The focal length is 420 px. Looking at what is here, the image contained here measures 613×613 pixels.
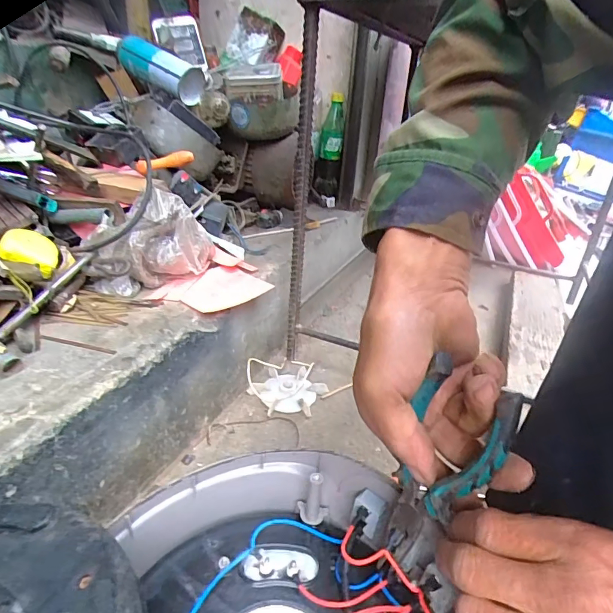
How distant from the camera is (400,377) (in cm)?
23.2

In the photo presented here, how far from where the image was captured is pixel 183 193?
78.3 cm

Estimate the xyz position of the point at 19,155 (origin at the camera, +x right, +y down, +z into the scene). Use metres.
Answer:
(-0.436, -0.230, 0.645)

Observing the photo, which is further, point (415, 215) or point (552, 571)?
point (415, 215)

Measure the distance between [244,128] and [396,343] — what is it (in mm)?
814

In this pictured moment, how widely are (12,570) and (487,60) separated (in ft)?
1.366

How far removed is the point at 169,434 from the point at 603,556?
0.482 m

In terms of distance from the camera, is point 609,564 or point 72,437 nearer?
point 609,564

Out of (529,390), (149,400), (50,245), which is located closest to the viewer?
(149,400)

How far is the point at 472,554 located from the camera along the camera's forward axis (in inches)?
8.62

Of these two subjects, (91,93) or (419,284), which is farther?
(91,93)

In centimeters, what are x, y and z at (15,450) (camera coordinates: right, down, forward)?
(-25.1, 12.4, 36.6)

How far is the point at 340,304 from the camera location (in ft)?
3.396

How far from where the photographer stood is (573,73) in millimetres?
248

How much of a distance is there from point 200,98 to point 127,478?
0.698 metres

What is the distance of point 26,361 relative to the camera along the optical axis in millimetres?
467

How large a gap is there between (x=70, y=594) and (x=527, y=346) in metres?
0.789

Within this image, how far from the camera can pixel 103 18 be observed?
3.735 ft

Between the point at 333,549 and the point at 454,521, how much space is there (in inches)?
4.06

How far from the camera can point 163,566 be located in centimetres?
29.7

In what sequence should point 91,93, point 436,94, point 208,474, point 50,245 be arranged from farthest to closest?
1. point 91,93
2. point 50,245
3. point 208,474
4. point 436,94

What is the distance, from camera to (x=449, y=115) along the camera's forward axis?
0.274 metres

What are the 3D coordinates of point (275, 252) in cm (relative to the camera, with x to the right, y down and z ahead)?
(-5.9, -10.2, 81.0)
